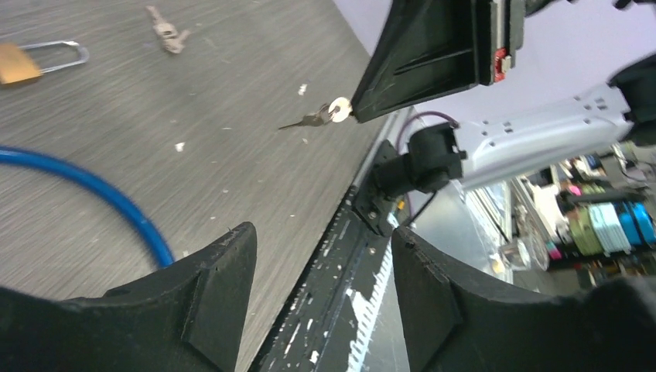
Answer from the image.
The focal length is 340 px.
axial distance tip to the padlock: 14.1 cm
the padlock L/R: left
